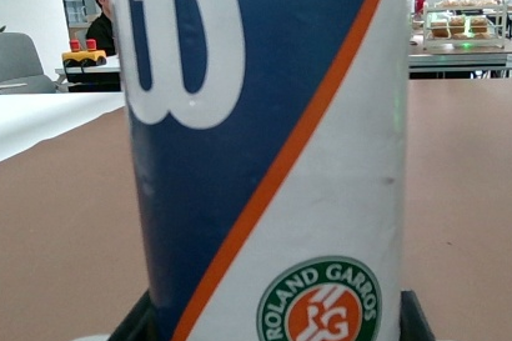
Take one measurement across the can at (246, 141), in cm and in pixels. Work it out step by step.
Real span ≈ 6.3 cm
Edge pixels: (131, 141), (405, 141)
Apparent span = 405 - 131 = 274 px
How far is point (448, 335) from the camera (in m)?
0.271
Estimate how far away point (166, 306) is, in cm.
11.6
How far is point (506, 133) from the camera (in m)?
0.663
